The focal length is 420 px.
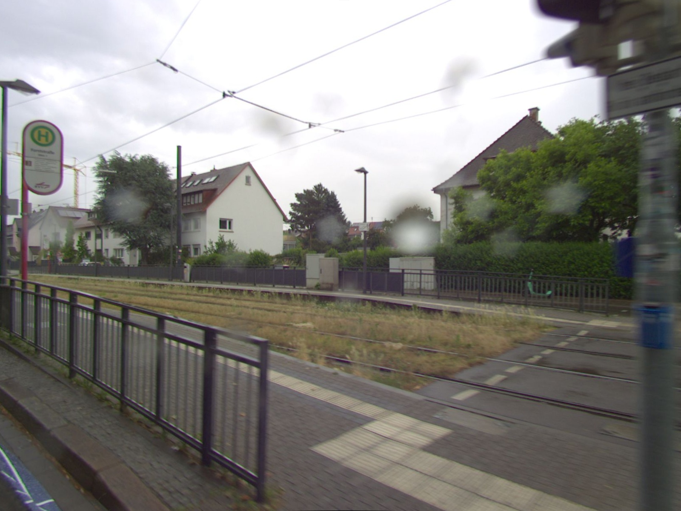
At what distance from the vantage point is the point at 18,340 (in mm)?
6263

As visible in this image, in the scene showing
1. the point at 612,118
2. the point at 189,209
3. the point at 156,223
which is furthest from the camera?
the point at 189,209

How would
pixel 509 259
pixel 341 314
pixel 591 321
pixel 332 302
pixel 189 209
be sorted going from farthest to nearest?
pixel 189 209
pixel 509 259
pixel 332 302
pixel 341 314
pixel 591 321

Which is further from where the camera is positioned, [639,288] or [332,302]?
[639,288]

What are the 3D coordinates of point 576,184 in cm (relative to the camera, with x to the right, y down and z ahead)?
(997, -292, 1776)

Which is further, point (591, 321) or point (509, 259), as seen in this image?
point (509, 259)

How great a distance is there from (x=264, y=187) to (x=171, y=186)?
34.4 feet

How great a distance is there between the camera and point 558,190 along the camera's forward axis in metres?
17.1

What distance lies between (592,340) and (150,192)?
41.8 m

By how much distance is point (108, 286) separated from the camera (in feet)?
83.5

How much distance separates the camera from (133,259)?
56.4 meters

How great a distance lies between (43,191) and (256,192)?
141ft

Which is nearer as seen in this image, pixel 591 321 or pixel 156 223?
pixel 591 321

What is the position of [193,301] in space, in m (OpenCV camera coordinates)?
(-5.71, 1.73, 16.57)

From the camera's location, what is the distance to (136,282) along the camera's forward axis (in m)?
28.1

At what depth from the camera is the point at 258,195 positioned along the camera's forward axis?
4964 cm

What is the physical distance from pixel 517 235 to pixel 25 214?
712 inches

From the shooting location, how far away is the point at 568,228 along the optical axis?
17.1m

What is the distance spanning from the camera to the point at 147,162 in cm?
4630

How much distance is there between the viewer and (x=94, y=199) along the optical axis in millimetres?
45431

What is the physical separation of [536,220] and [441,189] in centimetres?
1484

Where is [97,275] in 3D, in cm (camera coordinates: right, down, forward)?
(-1914, 153, 3374)

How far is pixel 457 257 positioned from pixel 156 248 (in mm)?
33617
